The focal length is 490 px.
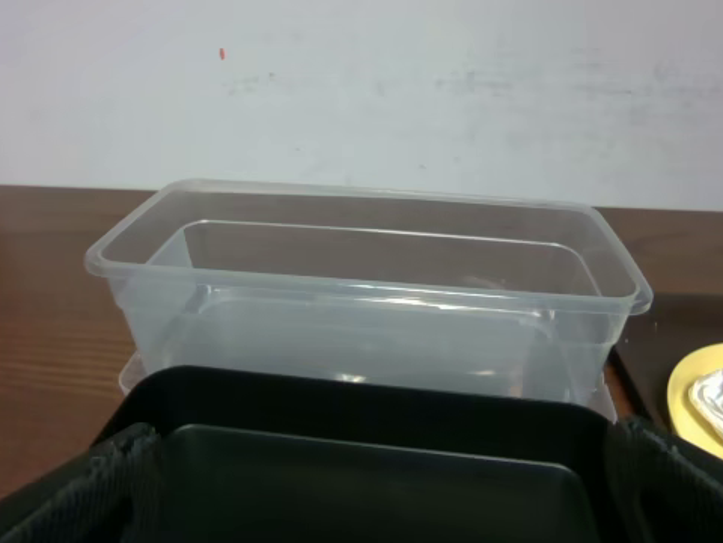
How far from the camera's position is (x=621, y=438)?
8.5 centimetres

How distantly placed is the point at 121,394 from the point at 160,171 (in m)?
0.368

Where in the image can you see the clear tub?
(365, 287)

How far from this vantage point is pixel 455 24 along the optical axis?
506 mm

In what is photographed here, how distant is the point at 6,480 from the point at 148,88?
1.446 feet

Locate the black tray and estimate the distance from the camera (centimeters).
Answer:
(365, 468), 27.7 centimeters

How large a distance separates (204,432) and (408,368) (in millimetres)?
130

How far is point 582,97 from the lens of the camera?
1.739 ft

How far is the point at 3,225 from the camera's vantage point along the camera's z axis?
1.785ft

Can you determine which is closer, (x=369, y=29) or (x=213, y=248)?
(x=213, y=248)

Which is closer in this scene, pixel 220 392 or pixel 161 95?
pixel 220 392

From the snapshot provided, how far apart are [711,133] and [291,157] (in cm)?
48.7

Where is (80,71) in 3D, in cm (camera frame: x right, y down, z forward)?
(-32.0, -22.8, 56.7)

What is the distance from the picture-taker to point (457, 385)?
0.950 ft

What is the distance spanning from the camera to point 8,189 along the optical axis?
0.631 m

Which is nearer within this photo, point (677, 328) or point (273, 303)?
point (273, 303)

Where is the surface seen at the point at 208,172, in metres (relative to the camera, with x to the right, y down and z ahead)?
(-0.189, -0.123, 0.616)

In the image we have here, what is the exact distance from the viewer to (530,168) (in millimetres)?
576

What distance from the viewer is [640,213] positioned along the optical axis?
0.577 metres
